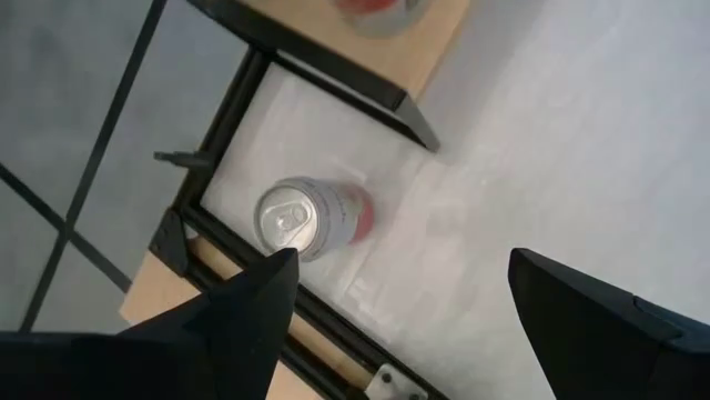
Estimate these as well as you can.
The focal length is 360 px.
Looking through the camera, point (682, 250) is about 0.29 metres away.
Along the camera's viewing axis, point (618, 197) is 0.30 metres out.
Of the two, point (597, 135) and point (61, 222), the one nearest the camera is point (597, 135).
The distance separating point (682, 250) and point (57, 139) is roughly 2.19 metres.
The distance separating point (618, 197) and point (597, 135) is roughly 0.06 metres.
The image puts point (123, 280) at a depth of 1.54 metres.
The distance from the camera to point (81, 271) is 1.62 metres.
